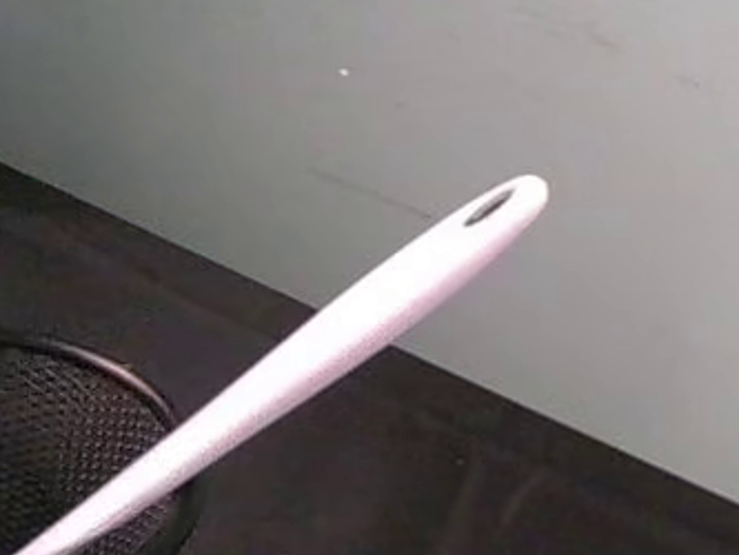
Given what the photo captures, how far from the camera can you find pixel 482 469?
36.2 centimetres

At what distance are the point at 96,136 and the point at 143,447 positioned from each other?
2.365 ft

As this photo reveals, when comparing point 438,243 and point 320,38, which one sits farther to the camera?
point 320,38

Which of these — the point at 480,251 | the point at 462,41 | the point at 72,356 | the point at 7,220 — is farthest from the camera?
the point at 462,41

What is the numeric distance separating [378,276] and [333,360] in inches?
0.68

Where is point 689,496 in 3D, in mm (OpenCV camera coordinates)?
(142, 98, 374)

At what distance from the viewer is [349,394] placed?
383 millimetres

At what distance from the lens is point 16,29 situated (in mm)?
869

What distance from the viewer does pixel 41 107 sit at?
0.885 metres

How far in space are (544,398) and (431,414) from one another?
39.4 centimetres

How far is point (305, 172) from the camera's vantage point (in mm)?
783

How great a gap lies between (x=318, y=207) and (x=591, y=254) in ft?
0.808

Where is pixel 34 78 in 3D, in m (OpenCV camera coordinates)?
(-0.315, -0.189, 0.878)

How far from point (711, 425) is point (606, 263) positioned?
16.4 cm

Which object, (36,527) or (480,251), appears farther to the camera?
(36,527)

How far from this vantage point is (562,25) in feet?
2.118

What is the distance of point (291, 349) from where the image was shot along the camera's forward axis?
0.162 metres

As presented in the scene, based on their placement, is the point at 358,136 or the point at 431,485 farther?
the point at 358,136

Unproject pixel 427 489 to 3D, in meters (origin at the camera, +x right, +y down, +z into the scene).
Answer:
(0.023, 0.084, 0.345)

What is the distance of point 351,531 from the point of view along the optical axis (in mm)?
321

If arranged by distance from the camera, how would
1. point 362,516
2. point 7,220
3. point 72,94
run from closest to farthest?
point 362,516, point 7,220, point 72,94

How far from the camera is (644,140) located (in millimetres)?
646

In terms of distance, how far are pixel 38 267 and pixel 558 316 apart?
1.425 feet
